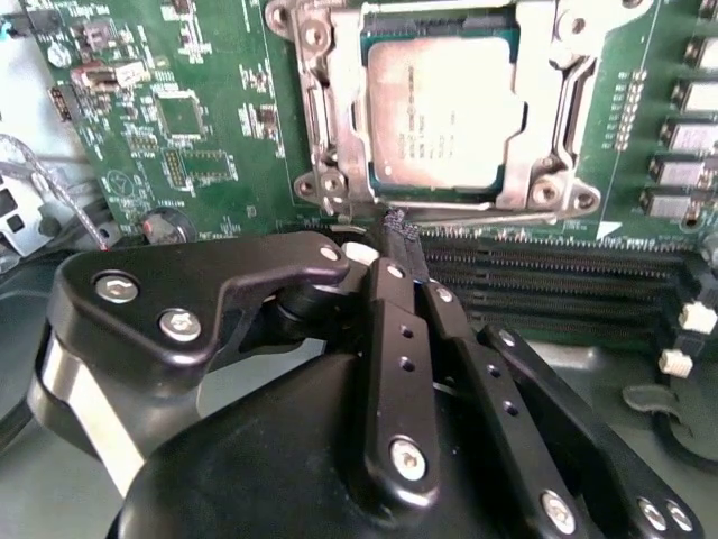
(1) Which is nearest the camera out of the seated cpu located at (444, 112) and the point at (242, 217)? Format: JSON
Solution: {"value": "seated cpu located at (444, 112)"}
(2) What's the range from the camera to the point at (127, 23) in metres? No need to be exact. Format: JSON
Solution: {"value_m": 0.15}
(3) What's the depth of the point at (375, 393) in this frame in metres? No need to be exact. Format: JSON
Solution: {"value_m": 0.07}
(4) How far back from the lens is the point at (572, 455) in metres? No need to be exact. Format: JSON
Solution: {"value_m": 0.09}
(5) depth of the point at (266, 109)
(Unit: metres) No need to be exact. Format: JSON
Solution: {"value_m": 0.15}
